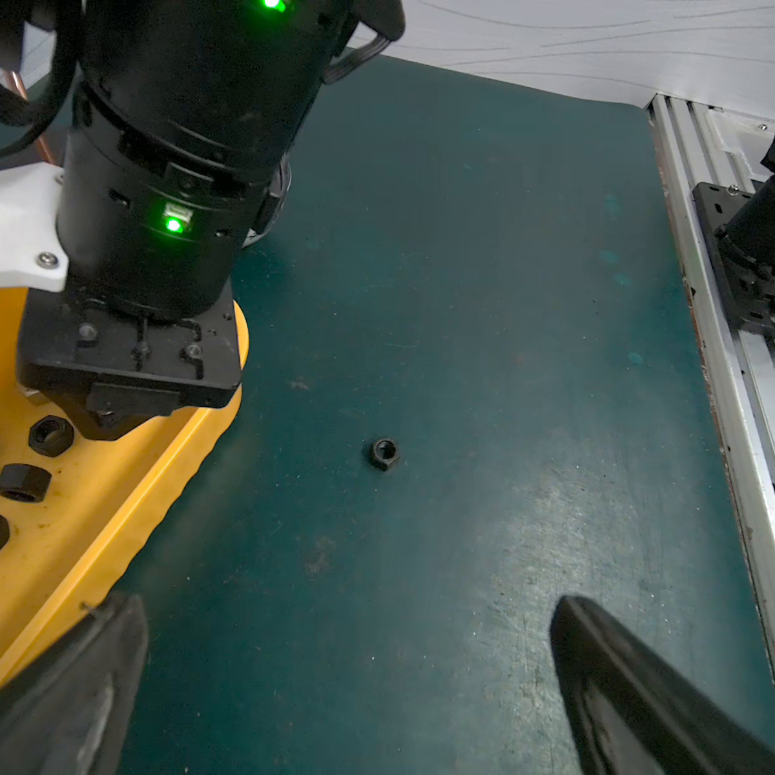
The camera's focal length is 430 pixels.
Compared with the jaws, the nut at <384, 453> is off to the right.
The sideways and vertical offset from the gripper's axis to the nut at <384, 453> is 2 centimetres right and 8 centimetres down.
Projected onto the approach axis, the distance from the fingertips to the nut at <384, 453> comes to 17 centimetres.
